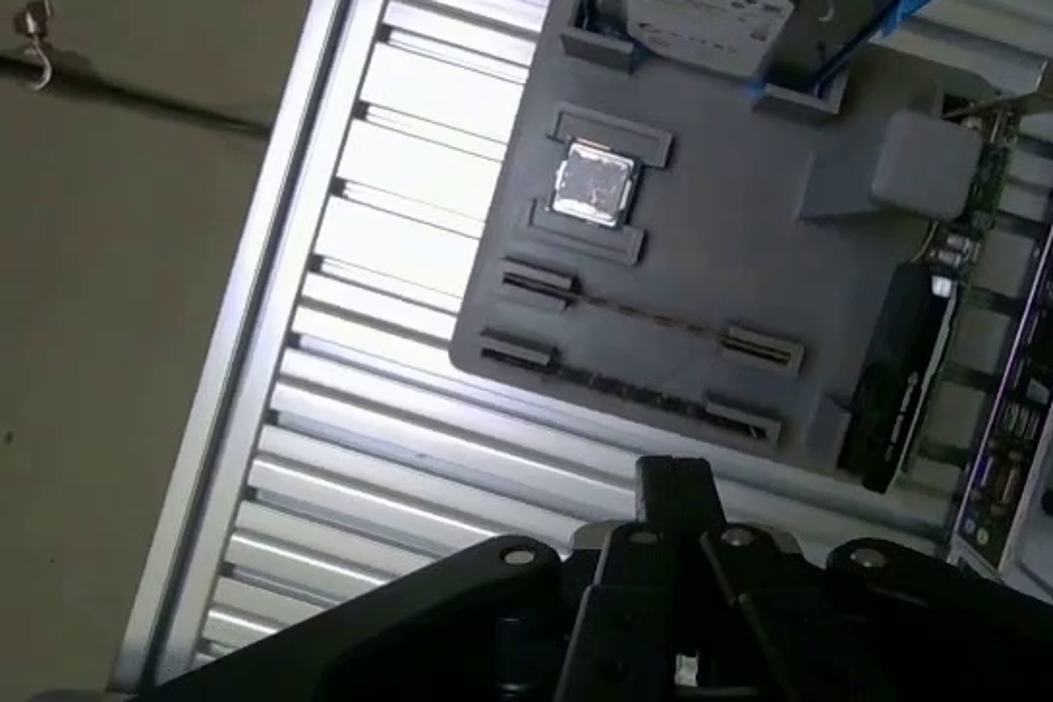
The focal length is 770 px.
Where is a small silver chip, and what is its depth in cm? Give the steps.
Position in the image: (594, 180)
Edges: (556, 172), (631, 194)
Apparent span = sqrt((631 - 556)^2 + (194 - 172)^2) = 78 px
Physical span: about 3.6 cm
Distance = focal length * physical span / apparent span = 770 * 3.6 / 78 = 35.5 cm
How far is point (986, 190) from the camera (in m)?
0.294
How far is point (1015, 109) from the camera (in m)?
0.281
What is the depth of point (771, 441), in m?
0.345
